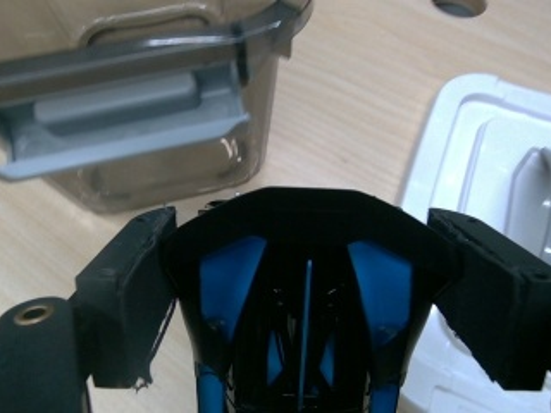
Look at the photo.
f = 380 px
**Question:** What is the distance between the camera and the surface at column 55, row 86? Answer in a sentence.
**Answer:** Along the camera's viewing axis, the surface at column 55, row 86 is 4.8 inches out.

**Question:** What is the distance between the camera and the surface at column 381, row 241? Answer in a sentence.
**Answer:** Along the camera's viewing axis, the surface at column 381, row 241 is 3.0 inches out.

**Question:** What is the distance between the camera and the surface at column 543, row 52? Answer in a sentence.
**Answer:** Along the camera's viewing axis, the surface at column 543, row 52 is 12.3 inches out.

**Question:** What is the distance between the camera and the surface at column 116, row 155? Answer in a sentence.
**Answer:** Along the camera's viewing axis, the surface at column 116, row 155 is 5.3 inches out.

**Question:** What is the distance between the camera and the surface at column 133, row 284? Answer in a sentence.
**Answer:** Along the camera's viewing axis, the surface at column 133, row 284 is 2.7 inches out.

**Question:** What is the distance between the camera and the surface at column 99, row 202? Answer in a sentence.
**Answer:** Along the camera's viewing axis, the surface at column 99, row 202 is 9.2 inches out.

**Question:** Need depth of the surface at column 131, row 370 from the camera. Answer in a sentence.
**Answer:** The distance from the camera to the surface at column 131, row 370 is 2.6 inches.

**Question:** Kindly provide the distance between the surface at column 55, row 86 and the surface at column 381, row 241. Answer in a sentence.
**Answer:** The distance separating the surface at column 55, row 86 and the surface at column 381, row 241 is roughly 4.5 inches.

